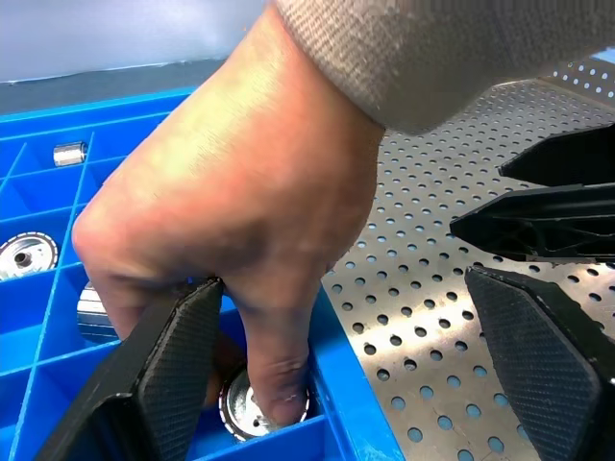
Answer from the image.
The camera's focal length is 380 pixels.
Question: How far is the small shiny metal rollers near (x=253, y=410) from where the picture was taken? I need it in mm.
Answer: ~152 mm

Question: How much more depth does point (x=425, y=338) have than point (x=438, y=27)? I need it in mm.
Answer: ~147 mm

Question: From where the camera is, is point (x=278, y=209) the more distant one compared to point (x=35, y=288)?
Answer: no

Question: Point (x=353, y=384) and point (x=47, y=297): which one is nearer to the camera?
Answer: point (x=353, y=384)

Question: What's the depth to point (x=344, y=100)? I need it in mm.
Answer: ~83 mm

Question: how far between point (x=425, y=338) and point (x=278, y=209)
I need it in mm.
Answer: ~159 mm

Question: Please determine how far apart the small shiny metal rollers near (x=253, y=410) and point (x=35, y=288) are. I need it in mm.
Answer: ~127 mm

